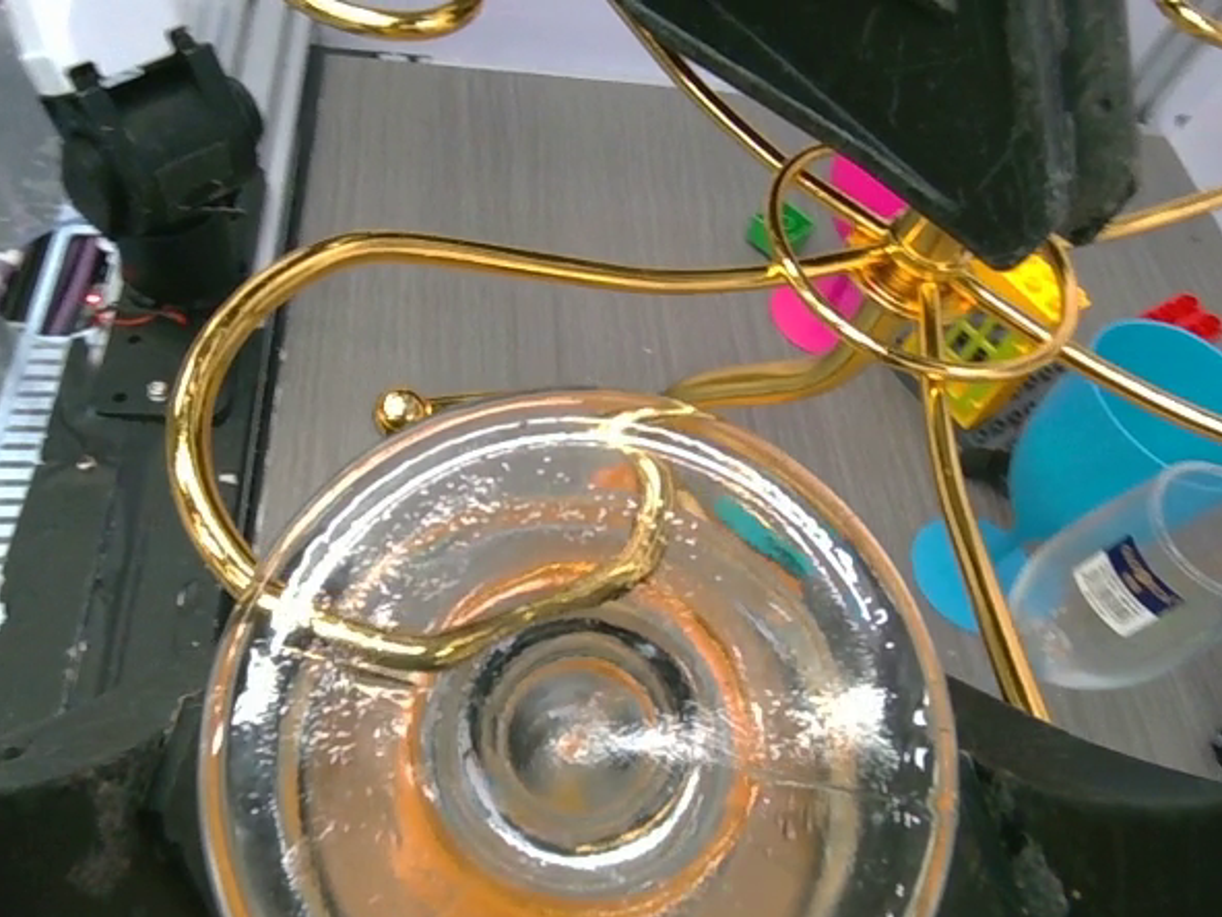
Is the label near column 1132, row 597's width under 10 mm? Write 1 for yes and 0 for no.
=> 0
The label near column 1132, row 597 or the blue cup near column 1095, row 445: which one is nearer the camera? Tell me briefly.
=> The label, by the look of it.
